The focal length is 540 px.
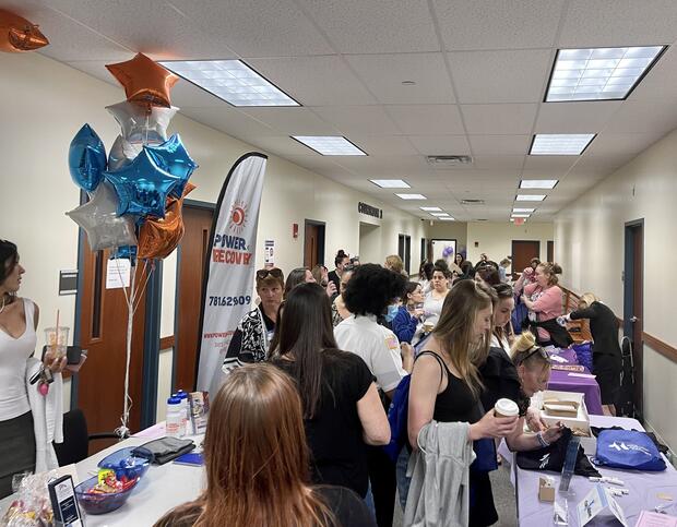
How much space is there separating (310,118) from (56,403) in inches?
123

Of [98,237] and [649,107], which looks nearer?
[98,237]

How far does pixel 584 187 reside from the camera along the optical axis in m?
9.41

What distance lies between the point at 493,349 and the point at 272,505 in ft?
5.69

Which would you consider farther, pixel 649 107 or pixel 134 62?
pixel 649 107

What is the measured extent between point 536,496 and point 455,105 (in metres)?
2.96

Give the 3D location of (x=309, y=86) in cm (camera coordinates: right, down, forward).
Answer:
(-20, -125, 381)

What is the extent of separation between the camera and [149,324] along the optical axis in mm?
4414

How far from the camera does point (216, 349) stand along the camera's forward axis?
3336 millimetres

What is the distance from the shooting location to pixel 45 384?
2.52 metres

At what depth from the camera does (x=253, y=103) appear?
4316 millimetres

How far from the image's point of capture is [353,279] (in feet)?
9.37

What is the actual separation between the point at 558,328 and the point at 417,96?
337cm

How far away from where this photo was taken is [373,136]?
5504 millimetres

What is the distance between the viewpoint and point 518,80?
138 inches

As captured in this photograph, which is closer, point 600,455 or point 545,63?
point 600,455

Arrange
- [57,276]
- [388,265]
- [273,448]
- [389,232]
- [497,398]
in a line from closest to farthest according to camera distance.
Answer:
[273,448] → [497,398] → [57,276] → [388,265] → [389,232]

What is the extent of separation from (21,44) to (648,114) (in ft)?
14.2

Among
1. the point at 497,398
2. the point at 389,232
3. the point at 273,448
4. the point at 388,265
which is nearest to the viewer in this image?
the point at 273,448

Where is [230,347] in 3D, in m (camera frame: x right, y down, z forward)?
(-0.62, 0.48, 3.09)

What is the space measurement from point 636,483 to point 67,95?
3.82 metres

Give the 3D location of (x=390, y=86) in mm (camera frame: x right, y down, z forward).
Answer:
(362, -1234, 3750)

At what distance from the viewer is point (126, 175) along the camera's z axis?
9.00 ft
